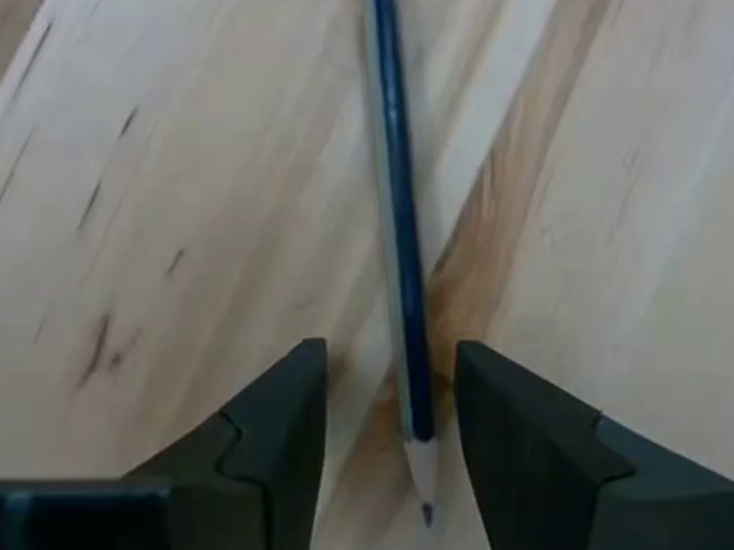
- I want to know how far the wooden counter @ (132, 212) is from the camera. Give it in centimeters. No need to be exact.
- 10 centimeters
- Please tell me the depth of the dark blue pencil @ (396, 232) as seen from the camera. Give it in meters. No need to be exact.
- 0.11 meters
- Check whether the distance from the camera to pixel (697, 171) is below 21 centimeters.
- yes
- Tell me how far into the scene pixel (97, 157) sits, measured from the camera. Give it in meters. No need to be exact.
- 0.10 meters
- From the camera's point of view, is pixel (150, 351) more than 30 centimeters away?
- no
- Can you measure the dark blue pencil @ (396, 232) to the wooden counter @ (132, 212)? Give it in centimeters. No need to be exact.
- 5 centimeters
